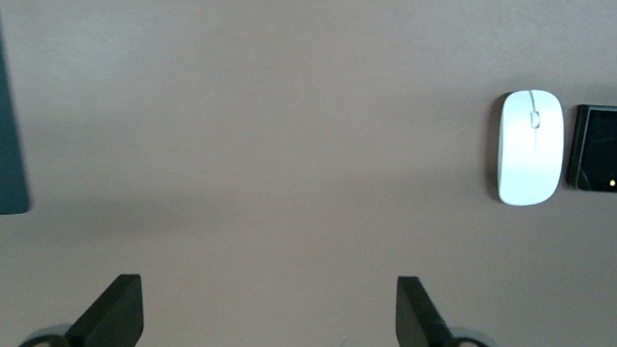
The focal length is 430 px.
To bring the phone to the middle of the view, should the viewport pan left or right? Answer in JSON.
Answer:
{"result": "right"}
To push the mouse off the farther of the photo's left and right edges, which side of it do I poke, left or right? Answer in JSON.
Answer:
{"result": "right"}
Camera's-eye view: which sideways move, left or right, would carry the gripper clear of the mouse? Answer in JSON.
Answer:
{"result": "left"}
